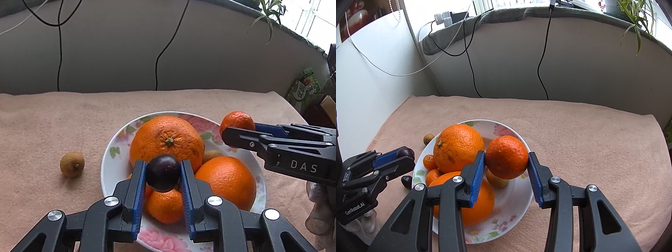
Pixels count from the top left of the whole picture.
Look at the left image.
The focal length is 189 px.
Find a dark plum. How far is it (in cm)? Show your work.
Pixel: (163, 173)
Edges: (163, 154), (163, 192)
Size in the image = 192 - 154 = 38 px
Physical size ~ 2.4 cm
Distance = focal length * physical size / size in the image = 189 * 2.4 / 38 = 11.9 cm
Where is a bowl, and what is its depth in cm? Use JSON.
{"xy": [117, 140], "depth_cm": 19.4}
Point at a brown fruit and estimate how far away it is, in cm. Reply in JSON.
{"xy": [72, 164], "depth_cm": 16.8}
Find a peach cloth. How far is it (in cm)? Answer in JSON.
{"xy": [13, 143], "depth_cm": 18.0}
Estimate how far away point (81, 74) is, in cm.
39.6
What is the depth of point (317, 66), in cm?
69.8
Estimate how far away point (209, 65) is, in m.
0.506
